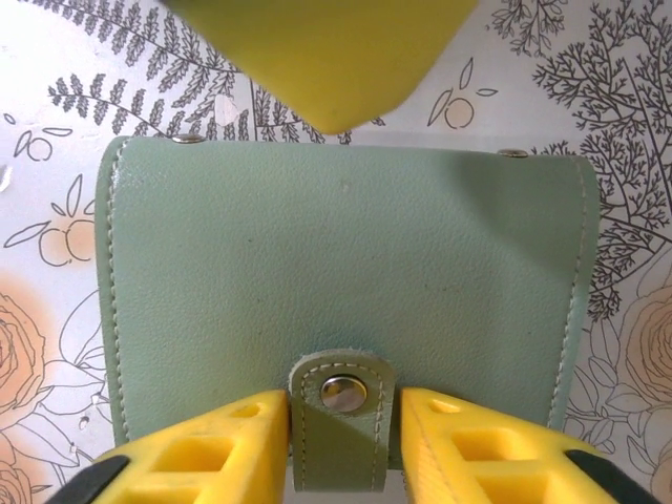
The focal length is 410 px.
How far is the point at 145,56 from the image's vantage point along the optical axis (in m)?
0.099

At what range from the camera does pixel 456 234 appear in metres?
0.084

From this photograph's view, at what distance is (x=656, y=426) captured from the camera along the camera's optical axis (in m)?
0.114

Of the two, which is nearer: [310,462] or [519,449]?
[519,449]

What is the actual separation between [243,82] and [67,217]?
0.056 metres

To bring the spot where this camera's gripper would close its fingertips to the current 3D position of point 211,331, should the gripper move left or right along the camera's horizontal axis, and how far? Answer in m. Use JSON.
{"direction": "left", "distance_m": 0.028}

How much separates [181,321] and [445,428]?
0.056 meters

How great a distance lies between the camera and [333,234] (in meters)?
0.083

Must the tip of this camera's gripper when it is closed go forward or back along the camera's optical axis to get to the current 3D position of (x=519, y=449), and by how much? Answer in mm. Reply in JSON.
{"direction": "back", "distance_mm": 28}

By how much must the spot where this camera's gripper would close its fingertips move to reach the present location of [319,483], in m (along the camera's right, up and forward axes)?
(-0.006, -0.018, 0.000)

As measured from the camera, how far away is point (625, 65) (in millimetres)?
101

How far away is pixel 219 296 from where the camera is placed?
8.5 cm

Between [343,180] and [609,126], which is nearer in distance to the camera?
[343,180]

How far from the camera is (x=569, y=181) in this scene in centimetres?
8.6

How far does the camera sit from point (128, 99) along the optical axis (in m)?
0.100

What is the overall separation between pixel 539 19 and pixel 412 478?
108 millimetres

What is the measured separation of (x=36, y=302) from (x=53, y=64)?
60 mm

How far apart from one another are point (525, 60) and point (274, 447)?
104 mm

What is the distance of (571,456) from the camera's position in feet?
0.199

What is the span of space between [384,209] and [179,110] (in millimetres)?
58

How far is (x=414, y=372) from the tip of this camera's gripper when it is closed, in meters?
0.018

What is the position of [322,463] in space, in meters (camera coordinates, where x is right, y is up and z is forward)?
(-0.004, -0.047, 0.091)

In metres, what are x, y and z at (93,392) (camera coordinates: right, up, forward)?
(-0.066, -0.038, 0.110)

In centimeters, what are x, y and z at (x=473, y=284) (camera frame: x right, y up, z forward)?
(2.8, -0.7, 8.6)
